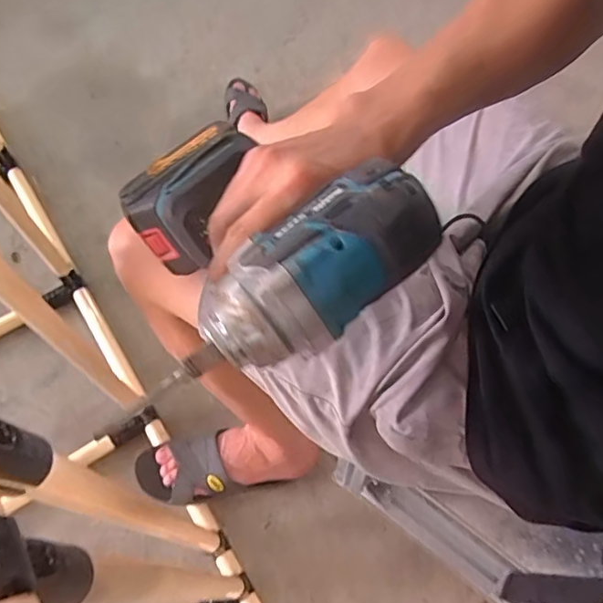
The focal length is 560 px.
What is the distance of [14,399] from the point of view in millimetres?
939

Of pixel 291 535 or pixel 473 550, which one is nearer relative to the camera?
pixel 473 550

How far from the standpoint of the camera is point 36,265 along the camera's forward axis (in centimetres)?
106.3

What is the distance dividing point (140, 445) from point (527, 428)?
682 millimetres

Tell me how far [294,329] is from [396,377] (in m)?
0.177

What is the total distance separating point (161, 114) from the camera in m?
1.282

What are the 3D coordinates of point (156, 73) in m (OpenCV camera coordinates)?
(-0.341, -0.537, 1.314)

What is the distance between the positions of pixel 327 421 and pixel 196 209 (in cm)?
21.6

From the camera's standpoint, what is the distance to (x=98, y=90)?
127.5cm

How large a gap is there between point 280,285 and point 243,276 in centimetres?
2.2

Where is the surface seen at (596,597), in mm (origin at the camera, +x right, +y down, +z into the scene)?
(210, 211, 398)

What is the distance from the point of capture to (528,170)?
52.1cm

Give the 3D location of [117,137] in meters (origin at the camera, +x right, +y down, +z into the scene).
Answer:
(-0.409, -0.365, 1.245)

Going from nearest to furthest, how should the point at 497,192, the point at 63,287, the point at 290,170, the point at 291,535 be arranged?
the point at 290,170
the point at 497,192
the point at 291,535
the point at 63,287

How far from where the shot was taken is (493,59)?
1.255 ft

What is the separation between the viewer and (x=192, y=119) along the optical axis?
4.283 feet

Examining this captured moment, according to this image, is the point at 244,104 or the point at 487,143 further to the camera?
the point at 244,104

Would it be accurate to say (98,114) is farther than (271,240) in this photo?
Yes

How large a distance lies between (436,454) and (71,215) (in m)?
0.963

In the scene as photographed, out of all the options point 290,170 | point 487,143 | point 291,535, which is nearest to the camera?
point 290,170

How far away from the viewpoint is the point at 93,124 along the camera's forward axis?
4.060 feet

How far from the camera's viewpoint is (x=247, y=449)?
0.829 meters

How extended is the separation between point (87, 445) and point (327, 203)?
0.759 m
